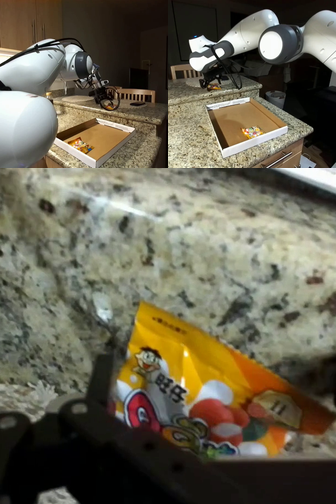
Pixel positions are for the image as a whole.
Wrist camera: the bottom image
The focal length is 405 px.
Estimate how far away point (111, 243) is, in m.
0.164
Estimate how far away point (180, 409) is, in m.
0.174
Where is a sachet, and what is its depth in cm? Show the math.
Location: (183, 368)
Edge pixels: (126, 357), (287, 442)
Size in pixels = √((287 − 126)² + (442 − 357)²) = 182 px
Actual size ≈ 7.8 cm
Distance from the camera = focal length × actual size ÷ size in pixels = 405 × 7.8 ÷ 182 = 17.4 cm
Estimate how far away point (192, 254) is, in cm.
15.4
